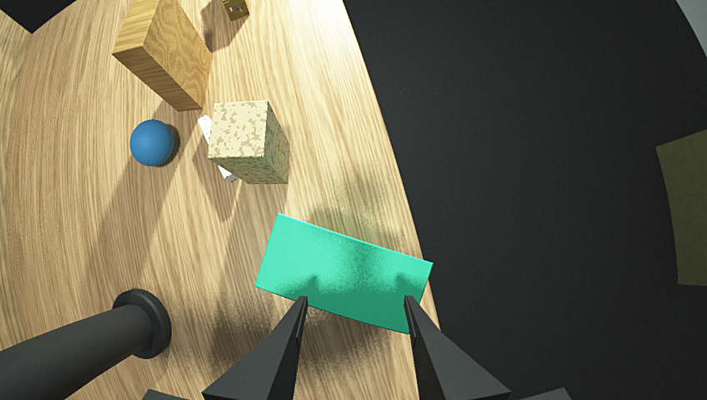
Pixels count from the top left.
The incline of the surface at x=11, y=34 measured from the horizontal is 90°.
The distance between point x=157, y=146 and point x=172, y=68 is 0.089 m.
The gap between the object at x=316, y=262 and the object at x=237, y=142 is 0.050 m.
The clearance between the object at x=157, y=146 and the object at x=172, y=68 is 0.024 m.
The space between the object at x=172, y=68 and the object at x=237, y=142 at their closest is 0.087 m.
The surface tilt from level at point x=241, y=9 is 90°.
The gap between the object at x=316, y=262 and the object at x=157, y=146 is 0.184 m.
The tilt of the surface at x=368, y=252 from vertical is 90°.
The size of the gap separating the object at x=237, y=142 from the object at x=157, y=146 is 0.096 m.
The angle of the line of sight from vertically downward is 8°.
